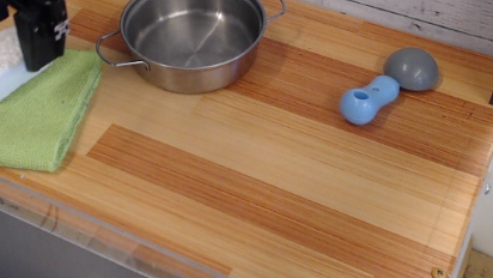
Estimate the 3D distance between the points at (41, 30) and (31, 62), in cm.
3.0
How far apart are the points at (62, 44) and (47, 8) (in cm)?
4.0
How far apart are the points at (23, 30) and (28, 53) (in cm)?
2.0
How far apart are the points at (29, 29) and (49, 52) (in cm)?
3.9
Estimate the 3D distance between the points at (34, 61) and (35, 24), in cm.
3.3
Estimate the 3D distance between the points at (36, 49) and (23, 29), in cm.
1.5
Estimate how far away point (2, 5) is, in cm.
48.4
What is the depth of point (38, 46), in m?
0.431
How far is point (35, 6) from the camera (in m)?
0.417
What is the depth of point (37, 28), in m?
0.422
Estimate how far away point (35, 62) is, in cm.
44.4
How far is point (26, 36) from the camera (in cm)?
42.6
